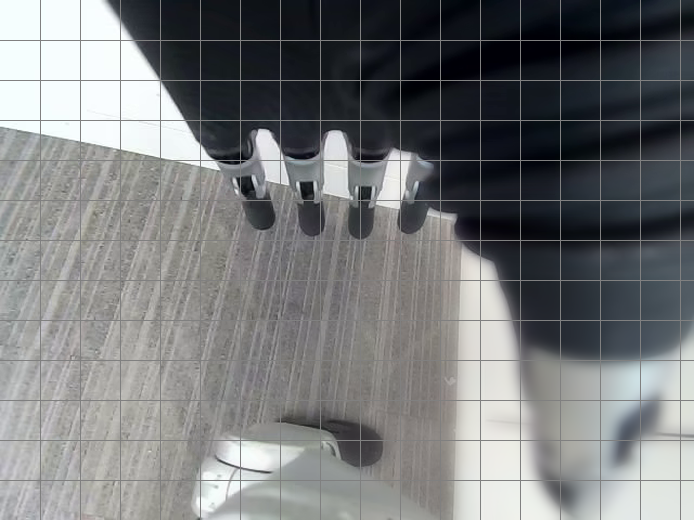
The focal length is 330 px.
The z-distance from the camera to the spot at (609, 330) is 7.9 cm.
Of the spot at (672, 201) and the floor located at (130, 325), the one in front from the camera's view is the spot at (672, 201).
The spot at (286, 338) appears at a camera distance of 62.9 cm.
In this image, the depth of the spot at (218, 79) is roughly 7.7 cm.
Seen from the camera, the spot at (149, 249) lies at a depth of 63.3 cm.
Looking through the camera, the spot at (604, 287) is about 7.1 cm away.
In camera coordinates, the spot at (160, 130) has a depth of 61.5 cm.
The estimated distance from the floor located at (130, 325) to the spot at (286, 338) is 27.3 cm.
